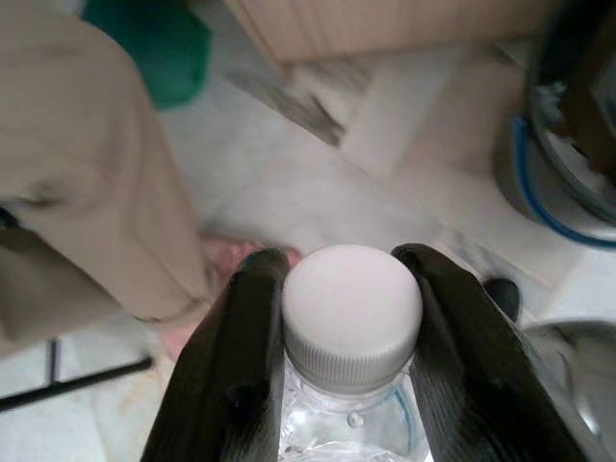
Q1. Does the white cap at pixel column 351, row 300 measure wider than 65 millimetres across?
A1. No

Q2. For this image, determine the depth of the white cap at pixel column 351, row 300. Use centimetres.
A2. 7.8

